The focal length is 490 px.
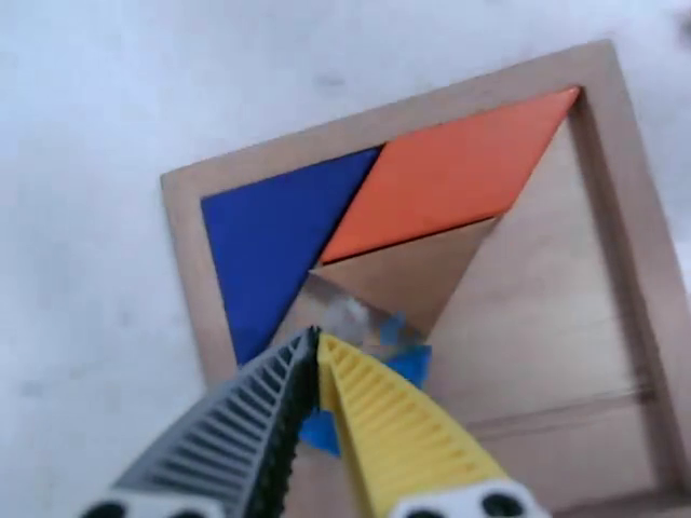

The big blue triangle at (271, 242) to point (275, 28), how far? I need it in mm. 62 mm
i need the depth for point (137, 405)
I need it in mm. 139 mm
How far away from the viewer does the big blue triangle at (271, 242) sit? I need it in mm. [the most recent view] 126 mm
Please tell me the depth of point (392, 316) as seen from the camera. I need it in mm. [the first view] 128 mm
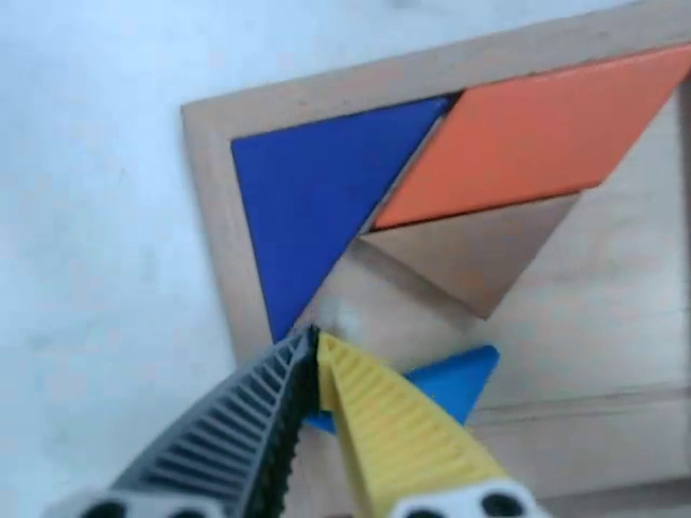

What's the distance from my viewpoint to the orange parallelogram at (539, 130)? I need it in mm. 100 mm
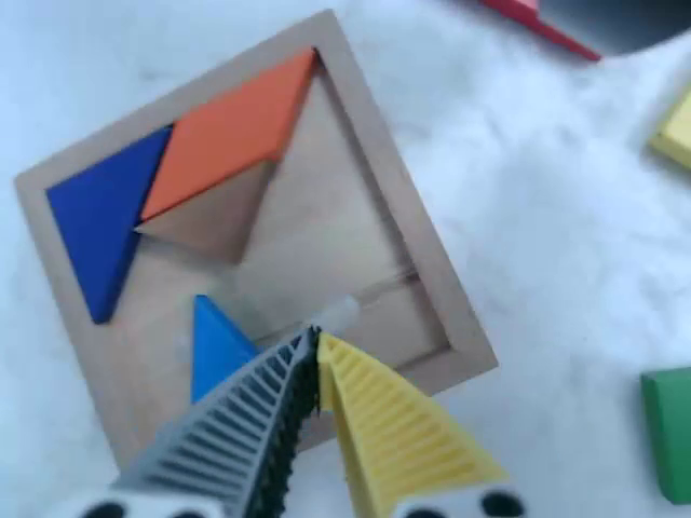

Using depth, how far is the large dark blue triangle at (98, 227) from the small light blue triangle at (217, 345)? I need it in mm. 55 mm
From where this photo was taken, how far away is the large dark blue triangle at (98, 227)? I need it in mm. 158 mm
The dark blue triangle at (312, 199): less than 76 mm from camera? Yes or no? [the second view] No
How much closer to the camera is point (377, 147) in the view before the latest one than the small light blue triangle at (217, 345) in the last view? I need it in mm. 44 mm
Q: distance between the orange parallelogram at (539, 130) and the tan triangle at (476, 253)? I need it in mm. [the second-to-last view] 28 mm
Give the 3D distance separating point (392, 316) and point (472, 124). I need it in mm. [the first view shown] 53 mm
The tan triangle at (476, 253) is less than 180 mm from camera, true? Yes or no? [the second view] Yes
